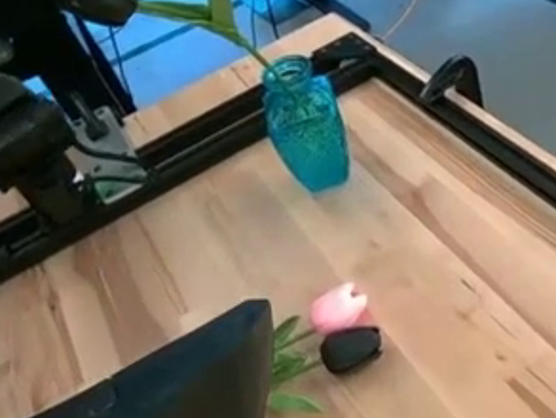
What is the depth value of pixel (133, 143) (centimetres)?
Around 77.0 cm.

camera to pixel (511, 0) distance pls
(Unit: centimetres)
Around 240.2 cm.

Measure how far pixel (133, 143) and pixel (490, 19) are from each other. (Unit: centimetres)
Around 199.3 cm.

